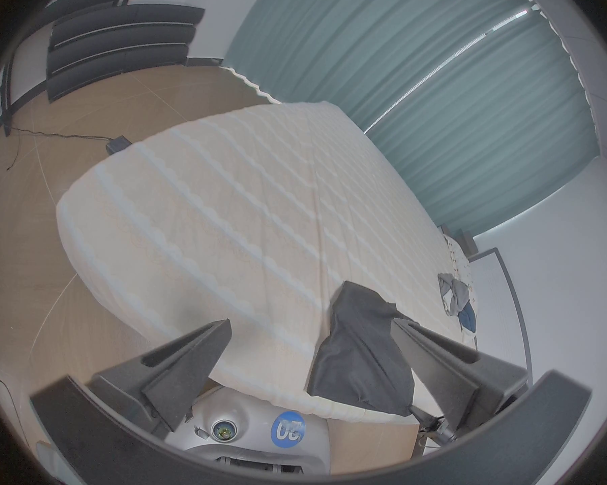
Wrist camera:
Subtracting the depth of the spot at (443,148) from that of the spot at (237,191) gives -855 millimetres.
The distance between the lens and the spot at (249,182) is 299 millimetres.
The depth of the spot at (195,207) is 223 millimetres.
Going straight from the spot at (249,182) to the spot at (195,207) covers 111 millimetres.
